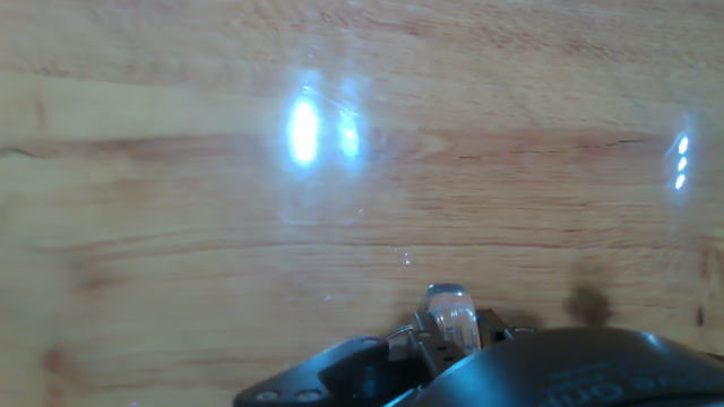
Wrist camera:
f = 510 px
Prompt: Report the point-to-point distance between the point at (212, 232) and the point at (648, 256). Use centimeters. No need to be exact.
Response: 30 centimeters.

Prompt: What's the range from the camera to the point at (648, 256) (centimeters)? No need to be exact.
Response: 36 centimeters.

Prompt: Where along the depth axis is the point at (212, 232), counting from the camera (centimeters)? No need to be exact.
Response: 35 centimeters.

